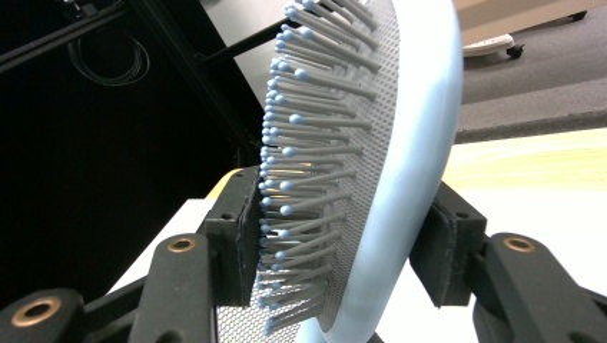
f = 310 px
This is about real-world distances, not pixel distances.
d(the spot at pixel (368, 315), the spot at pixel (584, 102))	1422 millimetres
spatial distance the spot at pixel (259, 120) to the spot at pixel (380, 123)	1522 millimetres
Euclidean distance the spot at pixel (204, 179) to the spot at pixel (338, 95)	1461 millimetres
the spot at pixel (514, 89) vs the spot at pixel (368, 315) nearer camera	The spot at pixel (368, 315)
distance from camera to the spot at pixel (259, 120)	1554 millimetres
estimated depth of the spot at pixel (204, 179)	1462 millimetres
